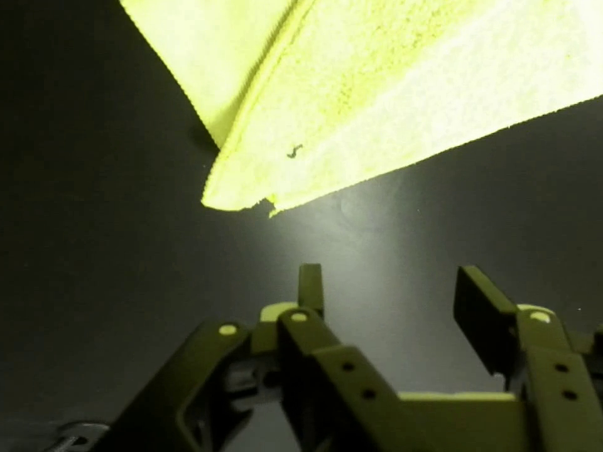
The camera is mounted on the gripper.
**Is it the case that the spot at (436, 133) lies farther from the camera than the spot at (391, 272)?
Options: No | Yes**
No

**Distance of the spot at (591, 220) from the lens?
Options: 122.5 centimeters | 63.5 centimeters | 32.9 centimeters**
32.9 centimeters

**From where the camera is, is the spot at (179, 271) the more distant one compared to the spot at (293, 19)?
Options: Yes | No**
Yes

